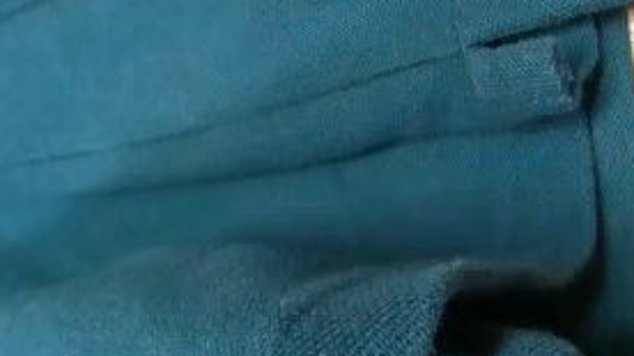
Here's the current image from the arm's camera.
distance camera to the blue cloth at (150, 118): 219 millimeters
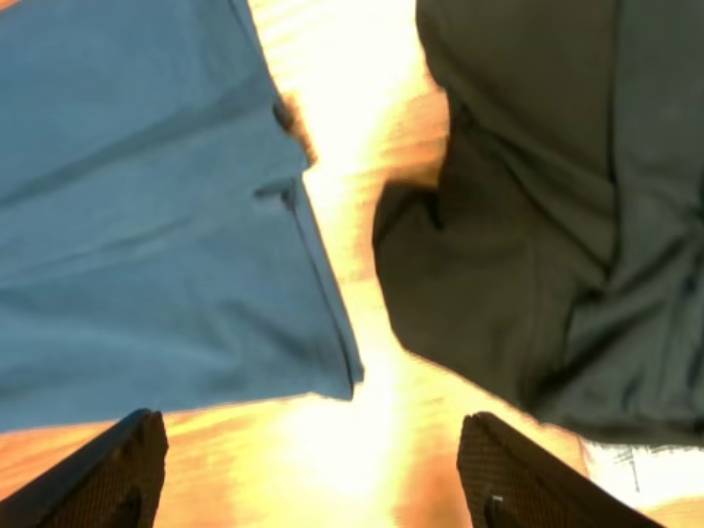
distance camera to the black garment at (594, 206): 271 millimeters
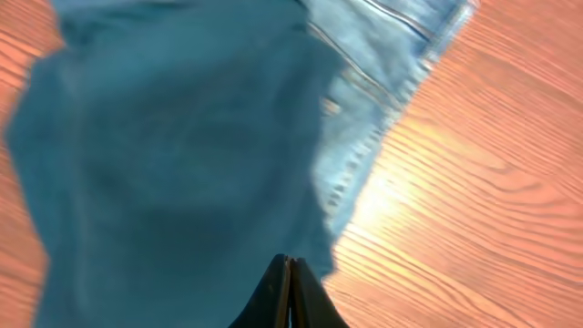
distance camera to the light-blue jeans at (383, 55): 234 millimeters
